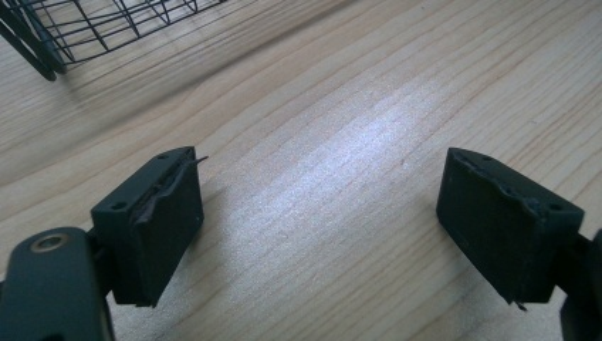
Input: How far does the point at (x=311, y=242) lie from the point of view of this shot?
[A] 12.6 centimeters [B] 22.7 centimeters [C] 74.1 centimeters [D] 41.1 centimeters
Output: A
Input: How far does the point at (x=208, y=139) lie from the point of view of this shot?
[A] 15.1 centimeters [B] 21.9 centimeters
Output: A
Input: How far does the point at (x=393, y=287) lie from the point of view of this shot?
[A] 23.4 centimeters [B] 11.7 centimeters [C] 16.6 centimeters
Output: B
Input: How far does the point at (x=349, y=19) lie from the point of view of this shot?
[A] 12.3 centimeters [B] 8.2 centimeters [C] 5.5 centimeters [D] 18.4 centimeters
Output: D
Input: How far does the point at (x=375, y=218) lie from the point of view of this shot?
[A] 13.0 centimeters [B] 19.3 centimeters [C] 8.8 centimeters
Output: A
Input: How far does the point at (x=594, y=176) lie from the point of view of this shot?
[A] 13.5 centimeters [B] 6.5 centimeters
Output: A
